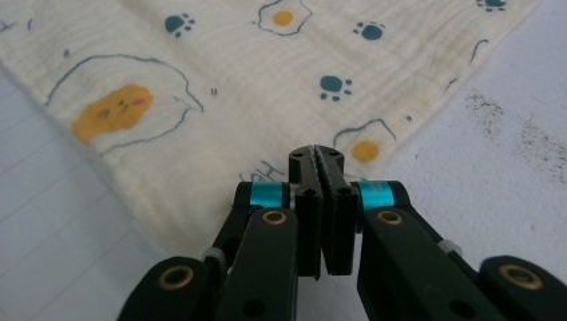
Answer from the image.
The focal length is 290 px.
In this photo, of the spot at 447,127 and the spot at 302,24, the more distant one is the spot at 302,24.
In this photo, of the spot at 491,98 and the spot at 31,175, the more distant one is the spot at 491,98.
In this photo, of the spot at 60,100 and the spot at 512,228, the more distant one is the spot at 60,100.
